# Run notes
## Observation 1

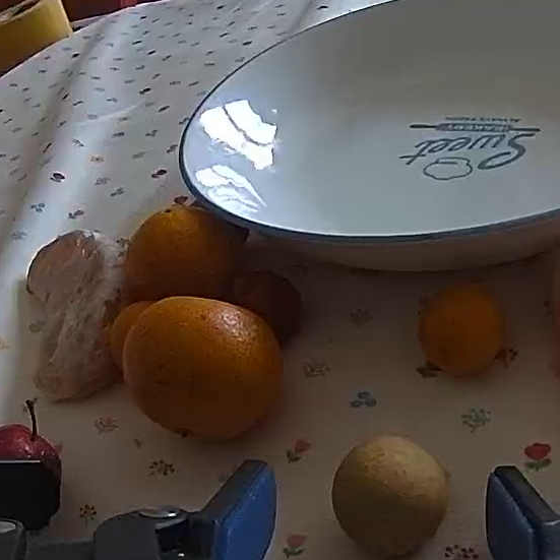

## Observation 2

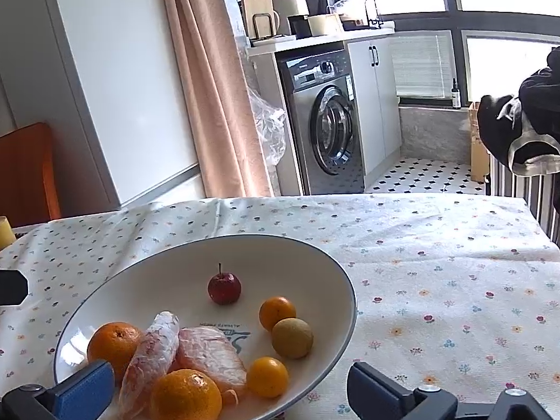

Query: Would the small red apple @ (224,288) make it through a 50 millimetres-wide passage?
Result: Yes
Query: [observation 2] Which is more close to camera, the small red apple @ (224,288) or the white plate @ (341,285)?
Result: The white plate is closest.
